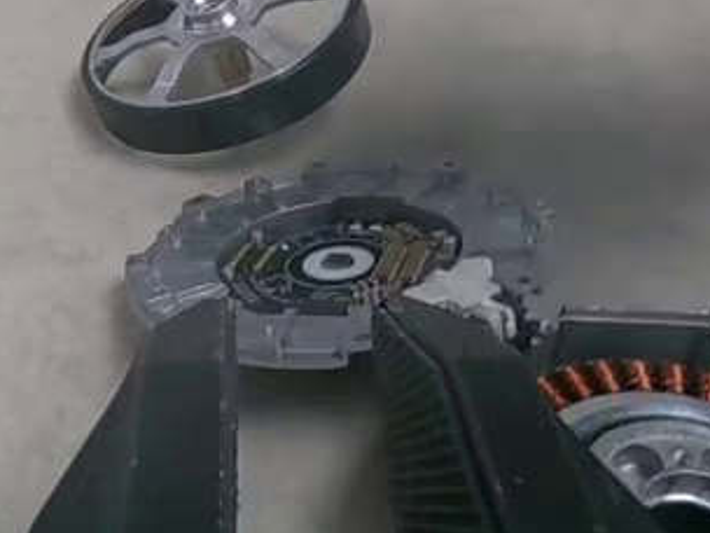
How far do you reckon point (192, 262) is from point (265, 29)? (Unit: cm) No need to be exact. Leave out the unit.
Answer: 9
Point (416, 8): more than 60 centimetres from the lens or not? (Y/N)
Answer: N
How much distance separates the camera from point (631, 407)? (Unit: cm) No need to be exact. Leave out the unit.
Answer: 14
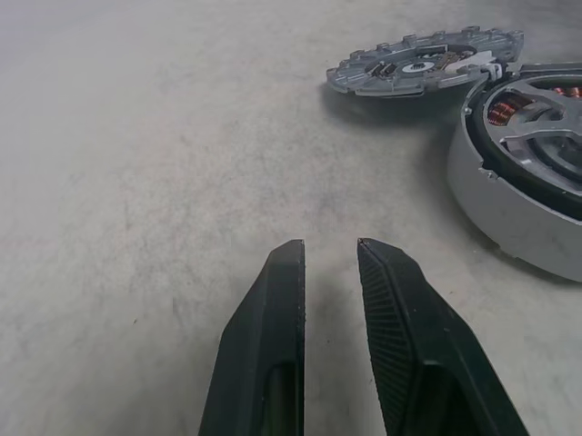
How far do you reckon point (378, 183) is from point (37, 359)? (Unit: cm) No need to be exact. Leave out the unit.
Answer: 12
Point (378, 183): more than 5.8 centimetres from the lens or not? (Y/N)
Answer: Y
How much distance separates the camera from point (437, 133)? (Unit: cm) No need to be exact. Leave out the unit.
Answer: 15
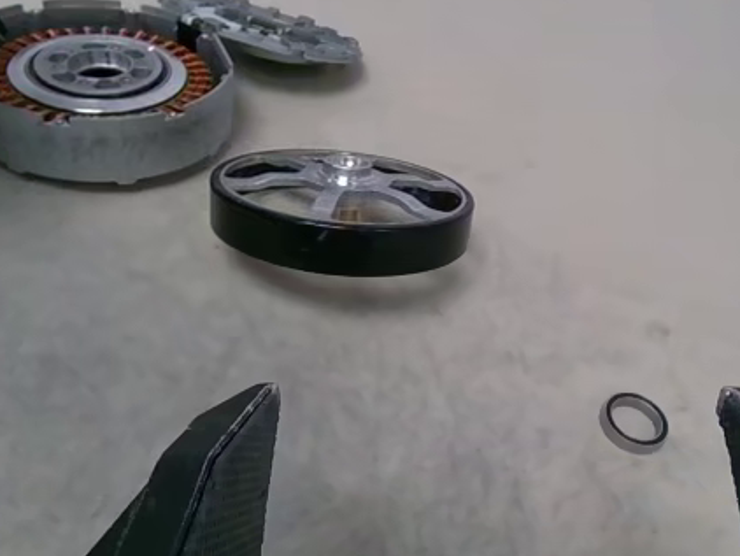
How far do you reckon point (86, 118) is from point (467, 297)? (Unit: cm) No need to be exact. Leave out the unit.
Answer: 13
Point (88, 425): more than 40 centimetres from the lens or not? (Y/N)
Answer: N
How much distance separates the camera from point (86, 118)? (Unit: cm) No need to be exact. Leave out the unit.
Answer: 21
